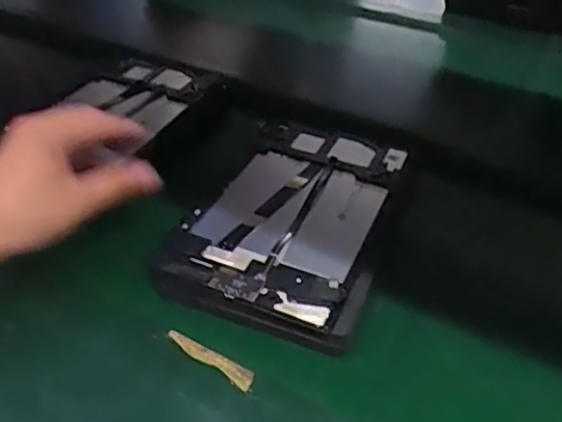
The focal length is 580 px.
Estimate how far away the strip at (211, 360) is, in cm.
39.8
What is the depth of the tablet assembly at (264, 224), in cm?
50.0
